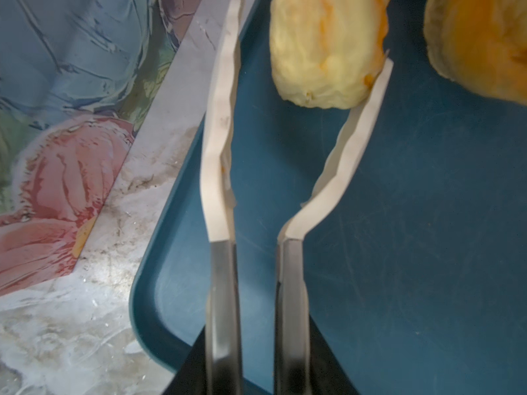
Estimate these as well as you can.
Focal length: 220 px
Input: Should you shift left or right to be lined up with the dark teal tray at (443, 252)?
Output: right
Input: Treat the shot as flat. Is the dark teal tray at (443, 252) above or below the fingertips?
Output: above
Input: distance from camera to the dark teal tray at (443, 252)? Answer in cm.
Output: approximately 12.5 centimeters
